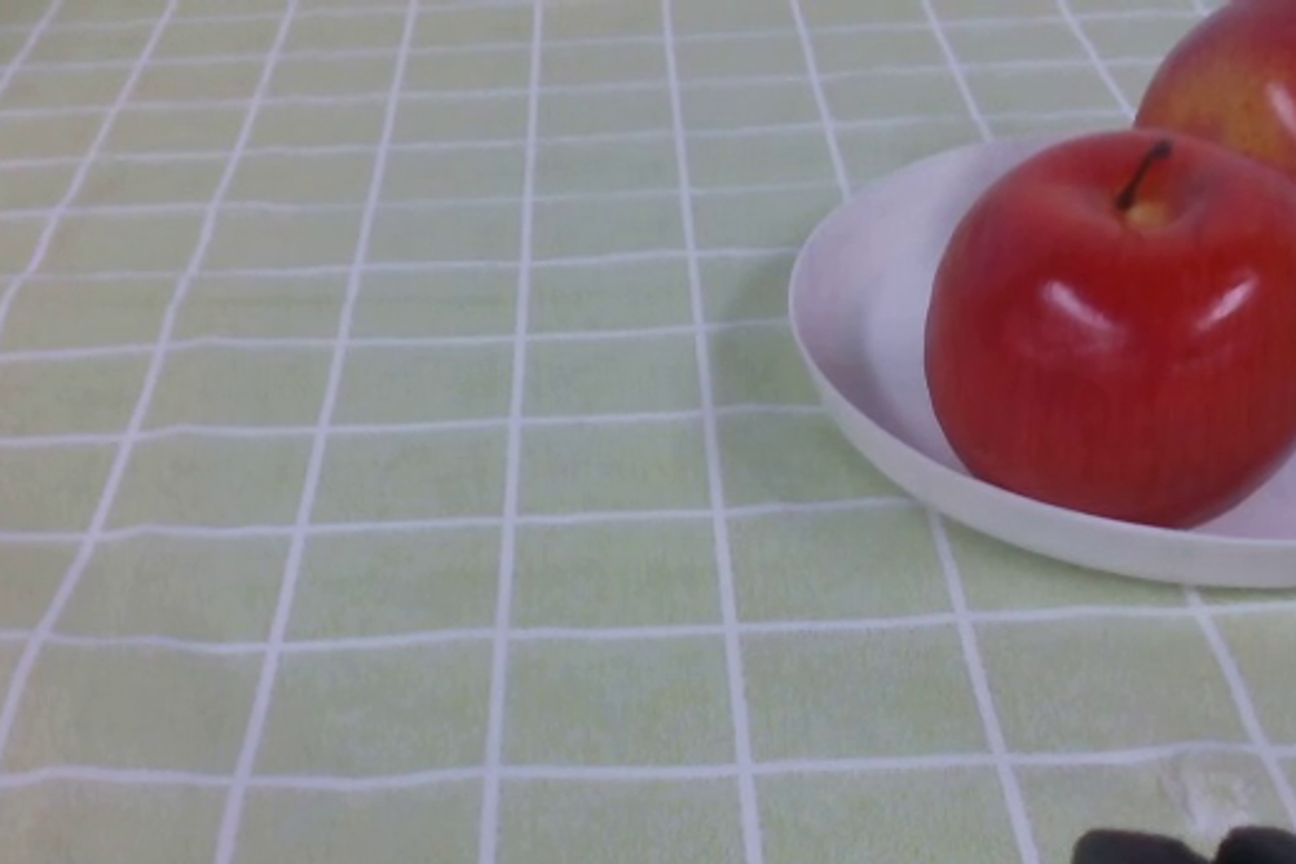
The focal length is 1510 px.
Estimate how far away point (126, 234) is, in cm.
46.4
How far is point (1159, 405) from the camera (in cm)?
28.6
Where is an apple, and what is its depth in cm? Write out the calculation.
Position in the image: (1136, 302)
Edges: (1088, 511), (1182, 135)
Size in the image = √((1182 − 1088)² + (511 − 135)²) = 388 px
True size ≈ 7.6 cm
Distance = focal length × true size ÷ size in the image = 1510 × 7.6 ÷ 388 = 29.6 cm
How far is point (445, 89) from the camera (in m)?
0.532
